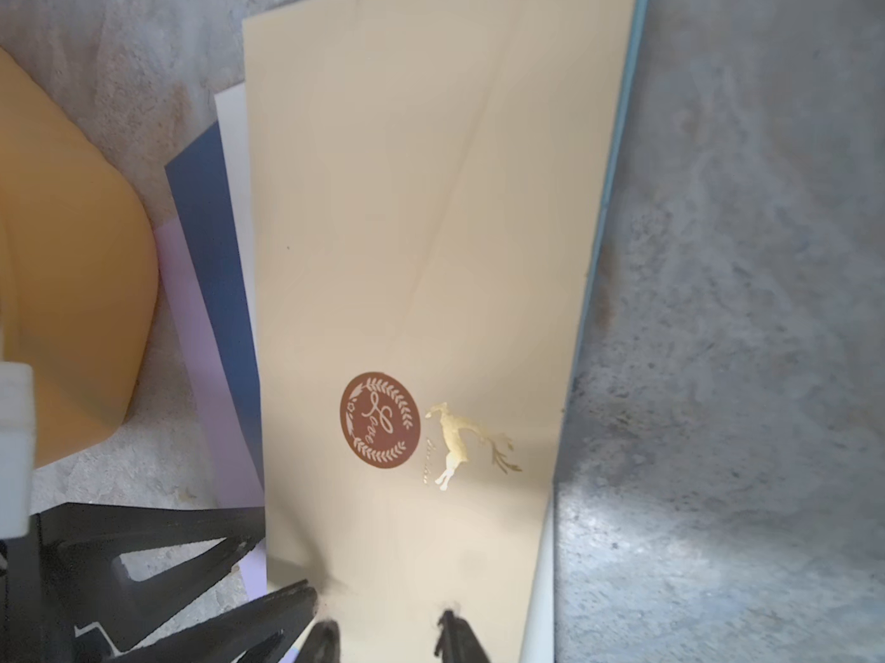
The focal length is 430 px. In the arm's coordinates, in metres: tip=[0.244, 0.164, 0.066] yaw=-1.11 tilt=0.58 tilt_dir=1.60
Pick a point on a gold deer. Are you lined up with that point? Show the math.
Gold deer: pixel (454, 423)
Spot straight below the gripper: (474, 522)
Gap right in the image ≈ -0.008 m
Gap up in the image ≈ 0.032 m
Image right, in the arm's axes = (cos(yaw), sin(yaw)) = (cos(-1.11), sin(-1.11)) = (0.445, -0.896)
Image up, in the arm's axes = (-sin(yaw), cos(yaw)) = (0.896, 0.445)
Move = gap right · image right + gap up · image up = -0.008 · (0.445, -0.896) + 0.032 · (0.896, 0.445) = (0.025, 0.021) m
New position = tip + move = (0.244, 0.164) + (0.025, 0.021) = (0.269, 0.185) m
Distance to move = √(0.025² + 0.021²) = 0.033 m
Lined up (within 0.02 m)? 0.033 ≥ 0.02, so no
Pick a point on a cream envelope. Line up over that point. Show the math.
Cream envelope: pixel (433, 108)
Spot straight below the gripper: (474, 522)
Gap right in the image ≈ -0.016 m
Gap up in the image ≈ 0.115 m
Image right, in the arm's axes = (cos(yaw), sin(yaw)) = (cos(-1.11), sin(-1.11)) = (0.445, -0.896)
Image up, in the arm's axes = (-sin(yaw), cos(yaw)) = (0.896, 0.445)
Move = gap right · image right + gap up · image up = -0.016 · (0.445, -0.896) + 0.115 · (0.896, 0.445) = (0.096, 0.066) m
New position = tip + move = (0.244, 0.164) + (0.096, 0.066) = (0.340, 0.230) m
Distance to move = √(0.096² + 0.066²) = 0.116 m
Lined up already (within 0.02 m)? 0.116 ≥ 0.02, so no
